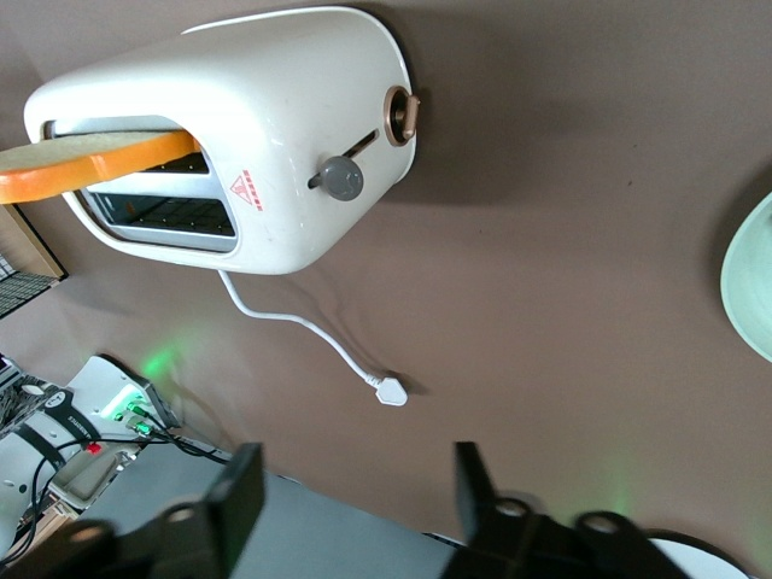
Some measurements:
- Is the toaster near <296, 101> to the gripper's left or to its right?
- Easy: left.
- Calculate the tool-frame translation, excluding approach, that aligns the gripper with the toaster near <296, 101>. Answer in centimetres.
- It's 4cm left and 14cm up in the gripper's frame.
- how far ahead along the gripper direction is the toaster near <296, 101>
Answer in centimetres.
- Estimated 10cm.
